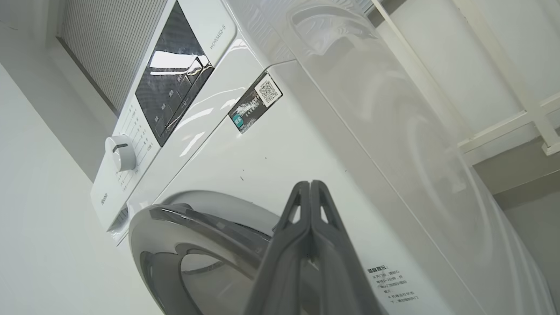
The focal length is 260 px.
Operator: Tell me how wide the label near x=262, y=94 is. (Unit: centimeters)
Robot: 2.5cm
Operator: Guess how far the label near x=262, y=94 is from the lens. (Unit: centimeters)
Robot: 21.6cm
